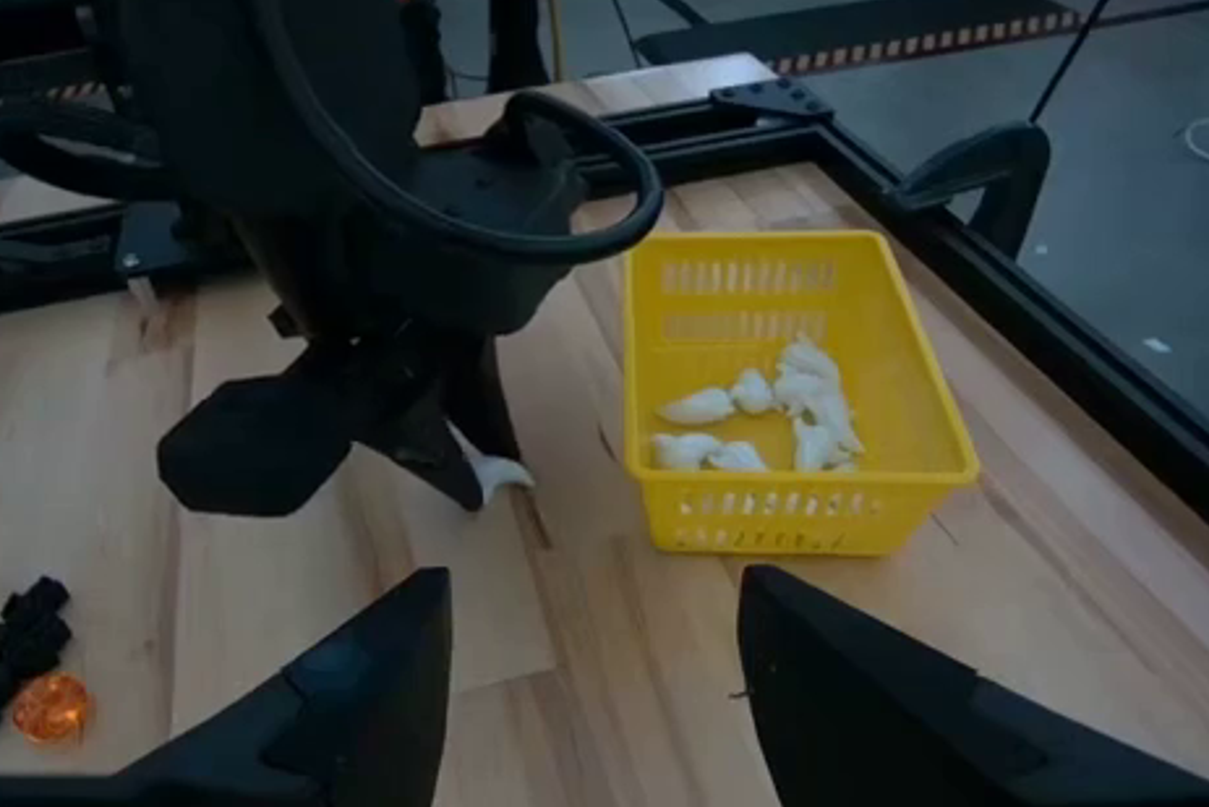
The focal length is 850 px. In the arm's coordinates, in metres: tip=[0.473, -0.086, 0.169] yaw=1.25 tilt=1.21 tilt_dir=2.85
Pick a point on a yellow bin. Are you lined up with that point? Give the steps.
Yellow bin: pixel (727, 291)
Going straight down, the gripper lands: below the picture
Gap right in the picture ≈ 0.078 m
Gap up in the picture ≈ 0.273 m
Picture right, in the arm's axes = (cos(yaw), sin(yaw)) = (cos(1.25), sin(1.25)) = (0.315, 0.949)
Picture up, in the arm's axes = (-sin(yaw), cos(yaw)) = (-0.949, 0.315)
Move = gap right × picture right + gap up × picture up = 0.078 × (0.315, 0.949) + 0.273 × (-0.949, 0.315) = (-0.235, 0.160) m
Goal = tip + move = (0.473, -0.086) + (-0.235, 0.160) = (0.238, 0.074) m
Length of the move = √((-0.235)² + 0.160²) = 0.284 m
Lined up (within 0.02 m)? 0.284 ≥ 0.02, so no
